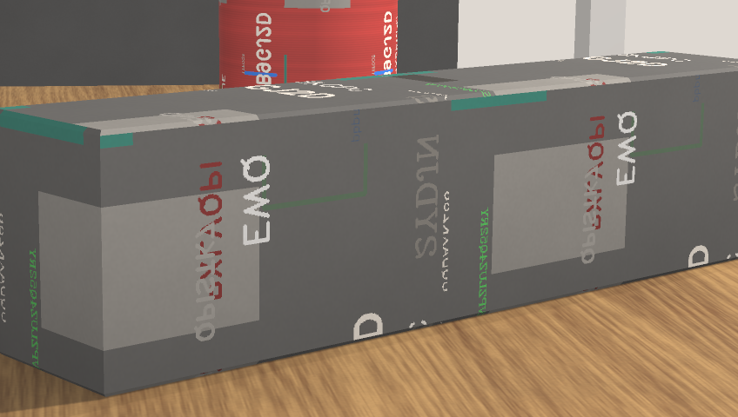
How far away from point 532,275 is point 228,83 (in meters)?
0.15

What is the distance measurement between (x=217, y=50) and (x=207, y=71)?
0.039 ft

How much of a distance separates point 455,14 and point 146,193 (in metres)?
0.65

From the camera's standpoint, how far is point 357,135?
1.018ft

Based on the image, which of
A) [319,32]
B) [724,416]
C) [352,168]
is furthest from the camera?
[319,32]

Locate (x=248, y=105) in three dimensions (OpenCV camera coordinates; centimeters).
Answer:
(-2.1, -1.8, 30.7)

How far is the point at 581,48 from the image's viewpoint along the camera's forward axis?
2.16 metres

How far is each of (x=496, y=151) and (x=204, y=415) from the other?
9.1 cm

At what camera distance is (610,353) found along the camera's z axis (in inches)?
12.35

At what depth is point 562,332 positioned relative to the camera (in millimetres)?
328

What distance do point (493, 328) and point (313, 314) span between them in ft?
0.13

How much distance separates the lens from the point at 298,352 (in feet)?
1.01

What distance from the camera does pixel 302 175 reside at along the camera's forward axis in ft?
0.99

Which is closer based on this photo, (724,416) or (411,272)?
(724,416)

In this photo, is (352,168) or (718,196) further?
(718,196)

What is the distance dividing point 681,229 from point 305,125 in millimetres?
111

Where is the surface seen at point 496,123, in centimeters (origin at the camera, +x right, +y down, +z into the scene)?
(2.5, -1.6, 33.4)

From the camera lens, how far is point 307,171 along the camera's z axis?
0.30 meters

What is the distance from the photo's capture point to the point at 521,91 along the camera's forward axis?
337 mm

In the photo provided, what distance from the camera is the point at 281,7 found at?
0.46 metres

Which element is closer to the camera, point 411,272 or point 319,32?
point 411,272

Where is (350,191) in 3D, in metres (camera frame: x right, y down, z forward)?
(-0.003, -0.003, 0.311)

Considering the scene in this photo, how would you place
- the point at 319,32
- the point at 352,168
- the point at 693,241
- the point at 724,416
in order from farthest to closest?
the point at 319,32 > the point at 693,241 > the point at 352,168 > the point at 724,416
